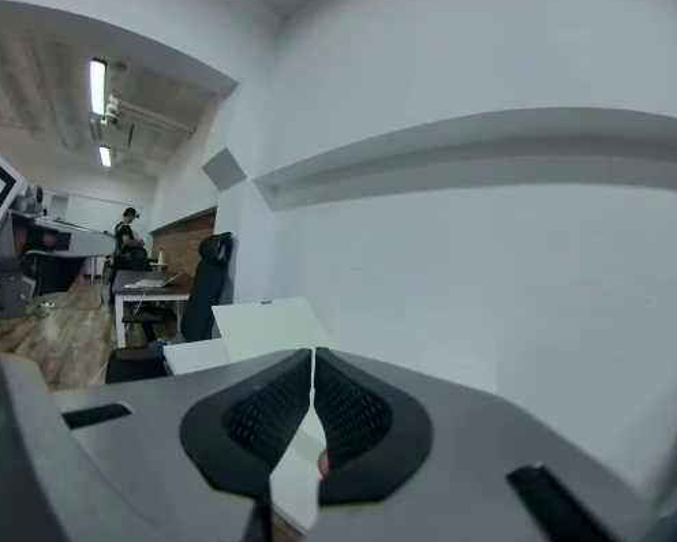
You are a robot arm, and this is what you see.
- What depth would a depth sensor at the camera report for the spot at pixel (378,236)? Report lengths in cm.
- 76.6 centimeters.
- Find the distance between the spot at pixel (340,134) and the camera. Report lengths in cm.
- 66.7 centimeters.
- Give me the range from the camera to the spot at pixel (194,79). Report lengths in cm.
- 81.1 centimeters.
